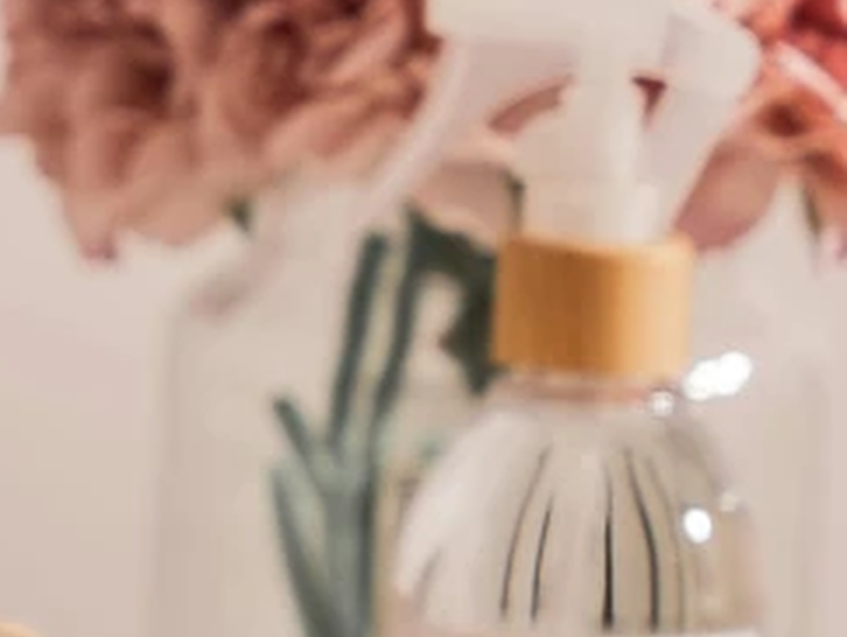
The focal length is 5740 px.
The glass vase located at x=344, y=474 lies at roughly 1078 millimetres from the camera.
